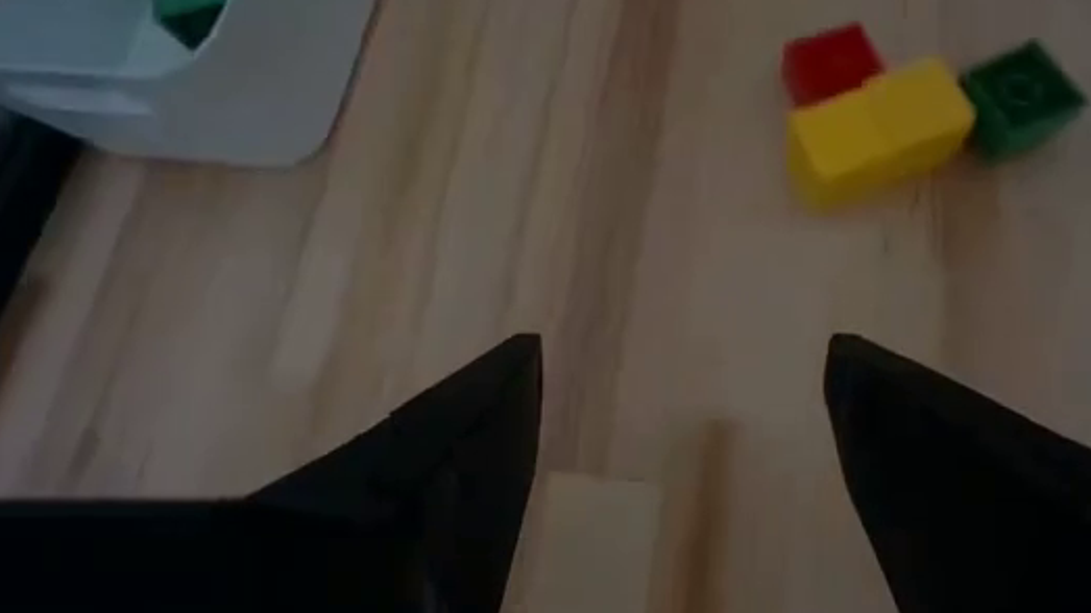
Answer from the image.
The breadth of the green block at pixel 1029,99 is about 3.5cm.
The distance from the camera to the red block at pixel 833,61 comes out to 26.2cm.
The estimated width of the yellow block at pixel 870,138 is 3.5cm.
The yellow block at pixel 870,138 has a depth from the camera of 23.8cm.
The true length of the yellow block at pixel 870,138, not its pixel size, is 6.5cm.
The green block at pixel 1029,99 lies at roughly 24.5cm from the camera.
